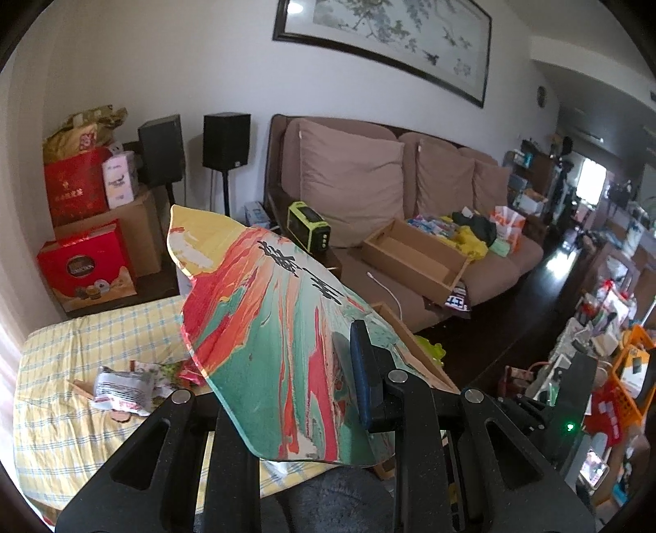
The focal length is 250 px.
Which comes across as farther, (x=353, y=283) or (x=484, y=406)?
(x=353, y=283)

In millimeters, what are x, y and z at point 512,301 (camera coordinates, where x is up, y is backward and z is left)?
(-281, -1507, -1399)

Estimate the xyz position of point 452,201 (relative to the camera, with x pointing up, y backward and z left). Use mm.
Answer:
(362, -1301, -734)

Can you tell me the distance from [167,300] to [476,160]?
1827 millimetres

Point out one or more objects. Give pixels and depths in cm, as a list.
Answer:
- hand fan (271, 328): 9.7 cm

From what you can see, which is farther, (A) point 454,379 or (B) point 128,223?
(A) point 454,379

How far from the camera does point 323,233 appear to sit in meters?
0.634

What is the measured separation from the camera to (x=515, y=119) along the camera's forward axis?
68.25 inches

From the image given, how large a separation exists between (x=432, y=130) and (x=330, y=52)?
85.7cm

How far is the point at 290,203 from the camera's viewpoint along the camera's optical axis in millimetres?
972

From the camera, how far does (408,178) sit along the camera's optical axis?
120.9cm

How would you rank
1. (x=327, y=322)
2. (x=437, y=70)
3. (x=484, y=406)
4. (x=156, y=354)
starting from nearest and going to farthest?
(x=484, y=406), (x=327, y=322), (x=156, y=354), (x=437, y=70)

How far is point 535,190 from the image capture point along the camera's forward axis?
191.7 centimetres

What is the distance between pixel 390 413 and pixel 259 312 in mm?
64

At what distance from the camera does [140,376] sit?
0.800ft

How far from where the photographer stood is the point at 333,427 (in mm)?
75

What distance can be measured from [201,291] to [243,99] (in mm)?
1126

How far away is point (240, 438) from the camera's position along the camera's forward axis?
0.054 metres
